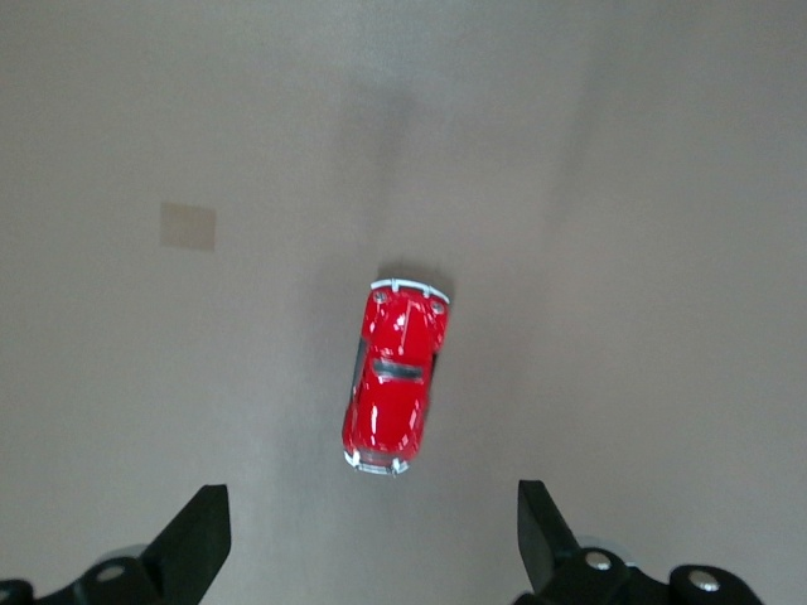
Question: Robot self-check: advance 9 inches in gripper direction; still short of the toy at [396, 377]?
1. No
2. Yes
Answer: 1

